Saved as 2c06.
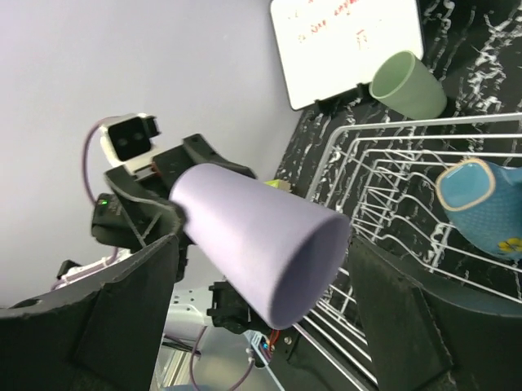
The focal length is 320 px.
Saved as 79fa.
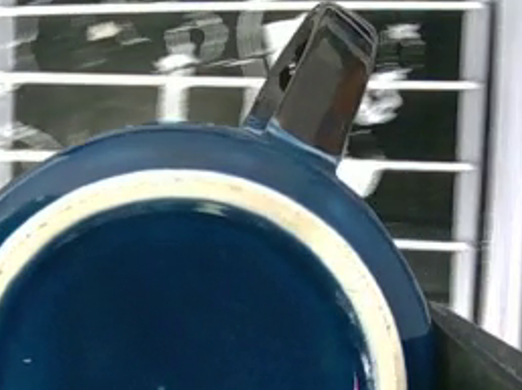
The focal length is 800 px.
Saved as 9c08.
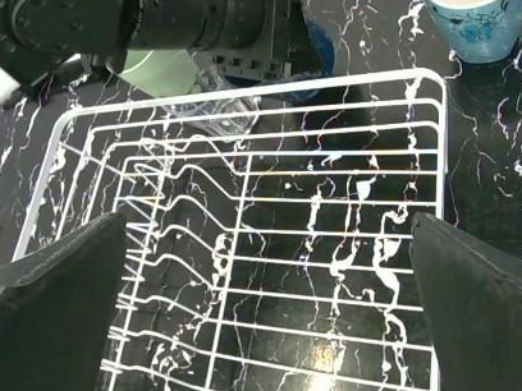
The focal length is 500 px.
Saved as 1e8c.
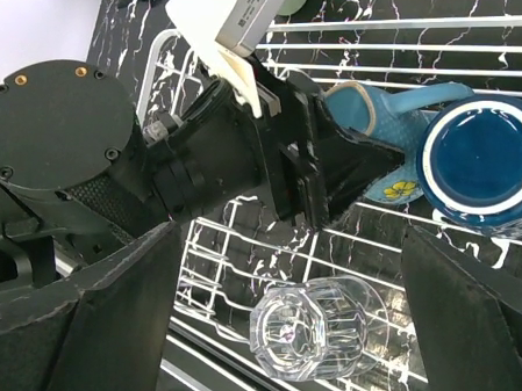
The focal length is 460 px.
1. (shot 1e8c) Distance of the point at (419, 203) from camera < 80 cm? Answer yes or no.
yes
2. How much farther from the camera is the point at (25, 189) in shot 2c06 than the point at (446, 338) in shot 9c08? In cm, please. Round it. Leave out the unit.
59
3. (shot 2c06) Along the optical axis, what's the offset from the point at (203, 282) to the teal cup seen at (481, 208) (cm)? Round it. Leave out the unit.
-65
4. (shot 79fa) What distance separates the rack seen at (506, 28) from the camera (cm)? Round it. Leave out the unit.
31
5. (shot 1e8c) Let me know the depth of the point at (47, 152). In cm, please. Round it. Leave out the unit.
17
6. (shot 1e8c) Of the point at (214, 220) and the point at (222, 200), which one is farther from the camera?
point at (214, 220)
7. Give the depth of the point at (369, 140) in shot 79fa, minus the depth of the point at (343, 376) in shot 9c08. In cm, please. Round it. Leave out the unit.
-11
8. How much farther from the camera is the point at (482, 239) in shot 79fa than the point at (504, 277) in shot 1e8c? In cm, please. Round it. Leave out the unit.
22
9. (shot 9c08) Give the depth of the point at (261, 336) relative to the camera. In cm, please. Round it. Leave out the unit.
47
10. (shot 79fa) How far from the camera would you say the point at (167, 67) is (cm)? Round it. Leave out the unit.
33
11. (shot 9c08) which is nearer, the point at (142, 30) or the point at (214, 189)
point at (142, 30)
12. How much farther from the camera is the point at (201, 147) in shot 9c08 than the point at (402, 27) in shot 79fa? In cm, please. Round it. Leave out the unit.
27
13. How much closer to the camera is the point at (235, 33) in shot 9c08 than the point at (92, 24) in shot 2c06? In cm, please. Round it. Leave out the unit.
36
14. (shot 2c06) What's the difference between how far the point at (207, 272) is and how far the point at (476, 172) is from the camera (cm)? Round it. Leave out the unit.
64
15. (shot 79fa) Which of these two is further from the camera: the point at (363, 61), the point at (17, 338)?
point at (363, 61)
